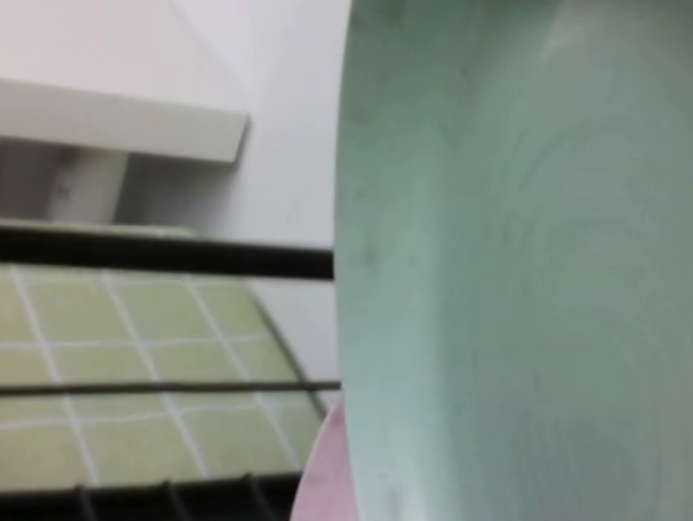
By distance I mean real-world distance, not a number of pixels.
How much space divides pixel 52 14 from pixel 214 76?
101 mm

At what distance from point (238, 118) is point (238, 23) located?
58mm

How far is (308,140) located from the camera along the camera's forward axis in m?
0.56

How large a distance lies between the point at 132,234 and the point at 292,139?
280mm

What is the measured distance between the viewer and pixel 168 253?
30.6cm

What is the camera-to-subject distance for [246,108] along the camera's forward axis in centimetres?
62.2

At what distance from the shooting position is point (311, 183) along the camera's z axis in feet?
1.81

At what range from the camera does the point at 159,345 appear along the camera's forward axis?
0.40 meters

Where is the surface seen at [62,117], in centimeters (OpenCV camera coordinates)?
(-15.4, -7.8, 58.1)

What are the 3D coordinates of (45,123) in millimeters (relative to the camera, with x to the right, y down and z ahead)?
(-162, -73, 578)

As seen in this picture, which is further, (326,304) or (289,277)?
(326,304)

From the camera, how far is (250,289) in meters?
0.45

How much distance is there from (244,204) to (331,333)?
0.20 meters

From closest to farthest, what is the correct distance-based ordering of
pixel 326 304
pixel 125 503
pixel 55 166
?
pixel 125 503
pixel 326 304
pixel 55 166

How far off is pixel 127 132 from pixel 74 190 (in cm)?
6.6

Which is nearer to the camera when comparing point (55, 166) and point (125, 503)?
point (125, 503)

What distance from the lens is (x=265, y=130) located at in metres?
0.60

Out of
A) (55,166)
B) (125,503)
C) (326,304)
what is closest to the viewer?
(125,503)

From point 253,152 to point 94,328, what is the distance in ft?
0.76

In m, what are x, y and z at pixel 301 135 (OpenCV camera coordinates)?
(-0.024, -0.067, 0.562)

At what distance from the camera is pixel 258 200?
599mm

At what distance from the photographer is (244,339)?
42.0cm
